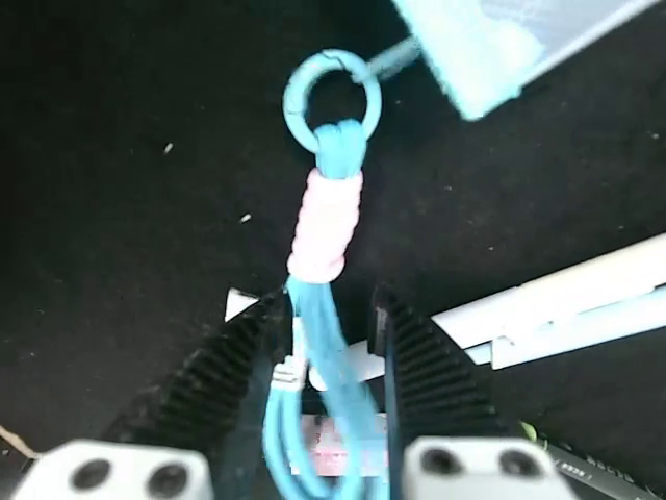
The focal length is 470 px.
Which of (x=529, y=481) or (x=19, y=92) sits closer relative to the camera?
(x=529, y=481)

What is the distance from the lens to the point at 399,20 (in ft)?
0.358

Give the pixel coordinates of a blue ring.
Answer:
(331,99)

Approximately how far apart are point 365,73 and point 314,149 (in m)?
0.022

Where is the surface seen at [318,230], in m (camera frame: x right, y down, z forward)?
(-0.006, -0.005, 0.126)

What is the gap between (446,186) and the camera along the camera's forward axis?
12.7cm

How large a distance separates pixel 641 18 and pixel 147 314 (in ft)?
0.525

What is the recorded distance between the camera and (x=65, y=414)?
186 millimetres

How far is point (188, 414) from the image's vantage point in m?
0.088

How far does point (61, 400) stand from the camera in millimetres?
183

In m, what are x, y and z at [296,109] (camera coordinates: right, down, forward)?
(-0.011, -0.035, 0.117)

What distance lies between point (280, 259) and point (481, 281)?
61mm

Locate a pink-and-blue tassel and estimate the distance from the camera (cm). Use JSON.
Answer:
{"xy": [328, 223], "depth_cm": 12.4}

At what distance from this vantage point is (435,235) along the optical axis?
0.135 meters

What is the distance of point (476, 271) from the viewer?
140mm

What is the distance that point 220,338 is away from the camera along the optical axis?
10.9cm

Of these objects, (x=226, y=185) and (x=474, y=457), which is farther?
(x=226, y=185)

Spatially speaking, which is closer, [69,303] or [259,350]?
[259,350]

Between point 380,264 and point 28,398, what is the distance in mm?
151
